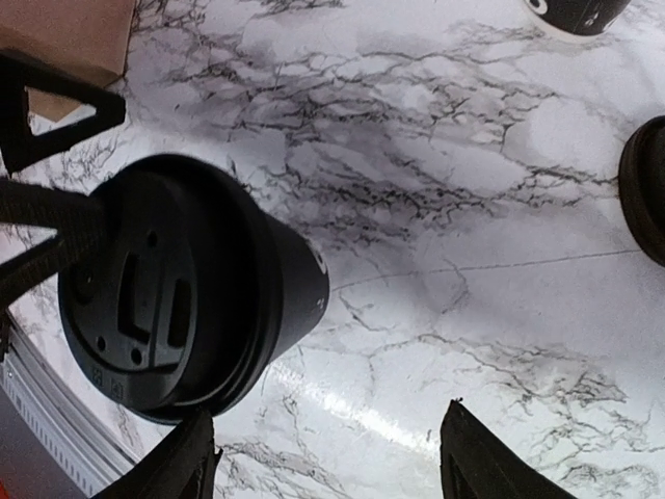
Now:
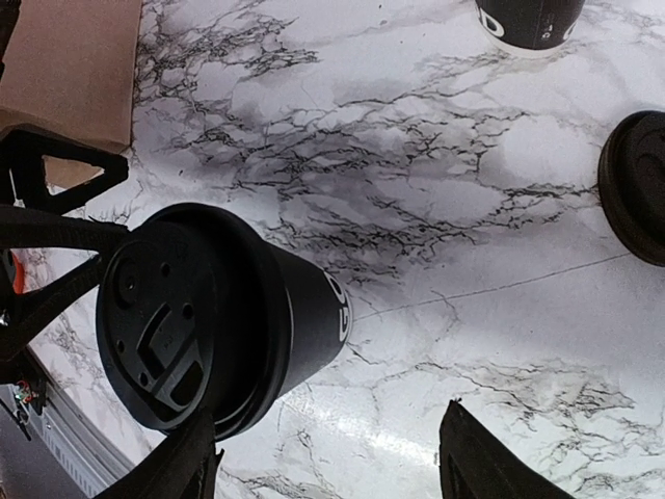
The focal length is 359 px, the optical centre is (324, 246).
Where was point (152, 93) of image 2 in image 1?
[153, 22]
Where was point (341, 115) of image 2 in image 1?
[363, 65]
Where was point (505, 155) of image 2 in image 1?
[532, 132]
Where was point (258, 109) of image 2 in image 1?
[271, 48]
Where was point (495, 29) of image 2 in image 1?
[537, 6]
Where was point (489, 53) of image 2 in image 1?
[526, 29]
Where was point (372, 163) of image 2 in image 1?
[393, 118]
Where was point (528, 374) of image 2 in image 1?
[531, 357]
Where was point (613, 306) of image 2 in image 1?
[619, 299]
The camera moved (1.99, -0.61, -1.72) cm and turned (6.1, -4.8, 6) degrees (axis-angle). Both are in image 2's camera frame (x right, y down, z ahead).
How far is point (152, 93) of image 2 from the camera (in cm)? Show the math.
Match in image 1: (153, 22)
Lens distortion: too large to triangulate
Depth by eye ≈ 31.7 cm
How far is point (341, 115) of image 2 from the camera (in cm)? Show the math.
Match in image 1: (363, 65)
Lens distortion: too large to triangulate
Depth by eye ≈ 22.8 cm
